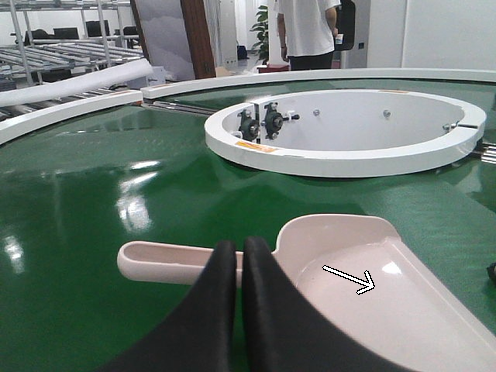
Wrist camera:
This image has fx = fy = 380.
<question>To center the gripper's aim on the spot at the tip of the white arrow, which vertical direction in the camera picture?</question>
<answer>Camera frame says down.</answer>
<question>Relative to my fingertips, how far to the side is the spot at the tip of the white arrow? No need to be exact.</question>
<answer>Close to 0.13 m to the right.</answer>
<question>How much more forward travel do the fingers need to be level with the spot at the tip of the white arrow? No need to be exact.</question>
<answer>Looks like 0.20 m.</answer>
